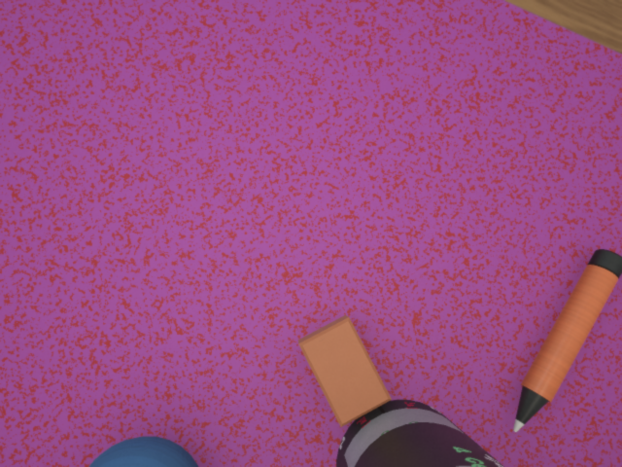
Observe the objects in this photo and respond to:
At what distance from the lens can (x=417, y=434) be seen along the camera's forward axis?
0.20m

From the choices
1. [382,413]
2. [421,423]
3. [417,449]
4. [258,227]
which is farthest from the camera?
[258,227]

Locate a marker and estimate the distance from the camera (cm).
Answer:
(568, 334), 25.2 cm

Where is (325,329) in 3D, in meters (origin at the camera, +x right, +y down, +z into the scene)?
(0.007, 0.046, 0.245)

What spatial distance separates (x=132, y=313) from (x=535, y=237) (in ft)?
0.70

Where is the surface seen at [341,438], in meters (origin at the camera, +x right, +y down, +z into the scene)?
(0.015, 0.103, 0.257)

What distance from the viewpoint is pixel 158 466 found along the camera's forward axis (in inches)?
8.30

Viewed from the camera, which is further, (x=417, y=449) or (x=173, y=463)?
(x=173, y=463)

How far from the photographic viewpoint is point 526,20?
28.3 centimetres

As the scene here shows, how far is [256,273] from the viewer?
263 millimetres

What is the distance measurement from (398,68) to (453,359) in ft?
0.52

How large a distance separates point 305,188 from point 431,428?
131 millimetres

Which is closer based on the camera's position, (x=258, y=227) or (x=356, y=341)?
(x=356, y=341)

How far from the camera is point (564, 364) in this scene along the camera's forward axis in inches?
9.82

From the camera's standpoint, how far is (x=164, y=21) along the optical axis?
275mm

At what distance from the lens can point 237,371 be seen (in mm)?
258

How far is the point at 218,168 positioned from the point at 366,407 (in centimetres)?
14.1

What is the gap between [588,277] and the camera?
0.26 metres
